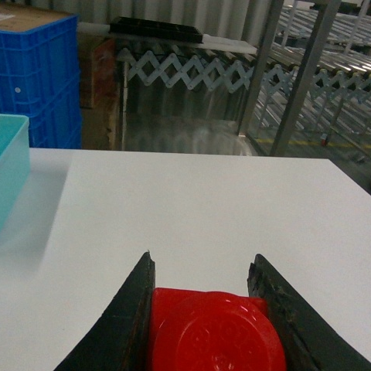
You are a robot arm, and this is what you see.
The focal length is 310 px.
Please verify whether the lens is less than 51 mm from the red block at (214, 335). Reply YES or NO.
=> NO.
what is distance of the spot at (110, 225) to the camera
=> About 466 mm.
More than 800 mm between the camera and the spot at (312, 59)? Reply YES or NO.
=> YES.
